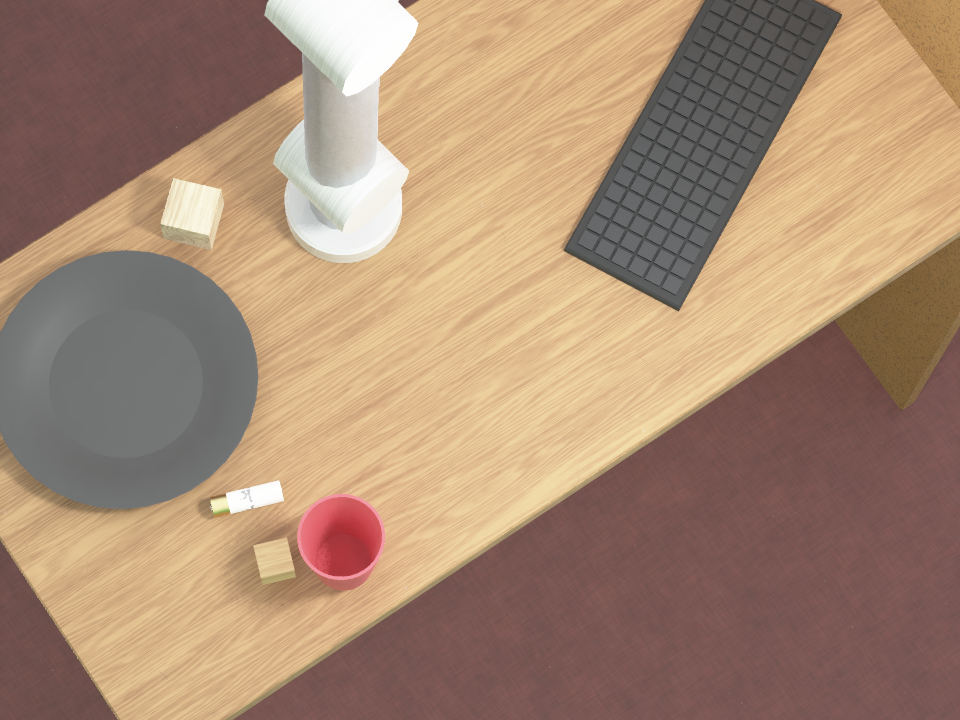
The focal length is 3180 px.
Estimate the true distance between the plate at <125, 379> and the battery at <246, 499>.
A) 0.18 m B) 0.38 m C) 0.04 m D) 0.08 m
A)
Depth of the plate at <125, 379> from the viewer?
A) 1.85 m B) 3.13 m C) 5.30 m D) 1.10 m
B)
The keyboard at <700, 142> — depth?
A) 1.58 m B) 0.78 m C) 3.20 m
C)
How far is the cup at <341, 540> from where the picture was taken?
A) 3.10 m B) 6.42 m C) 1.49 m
A)
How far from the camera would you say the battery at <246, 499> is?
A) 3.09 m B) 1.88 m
A)
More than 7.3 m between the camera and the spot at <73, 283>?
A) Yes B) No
B)
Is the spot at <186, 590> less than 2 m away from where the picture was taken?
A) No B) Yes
A)
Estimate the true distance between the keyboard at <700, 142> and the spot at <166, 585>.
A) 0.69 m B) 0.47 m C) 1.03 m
A)
